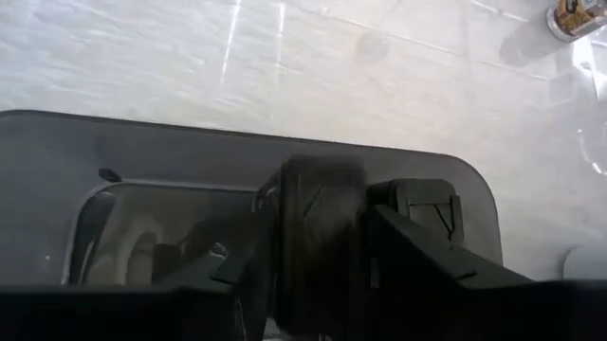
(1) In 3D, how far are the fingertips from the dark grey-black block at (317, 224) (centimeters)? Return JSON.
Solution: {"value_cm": 2.0}
